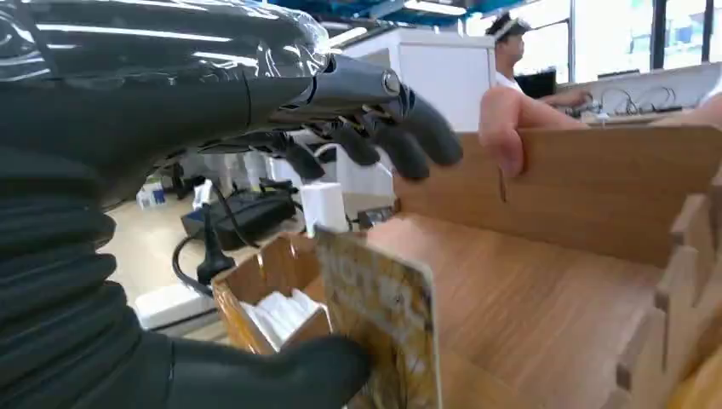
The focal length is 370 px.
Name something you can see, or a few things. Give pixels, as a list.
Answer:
- card (383, 327)

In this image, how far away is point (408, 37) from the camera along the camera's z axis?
423 millimetres

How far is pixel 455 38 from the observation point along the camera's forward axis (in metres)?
0.47
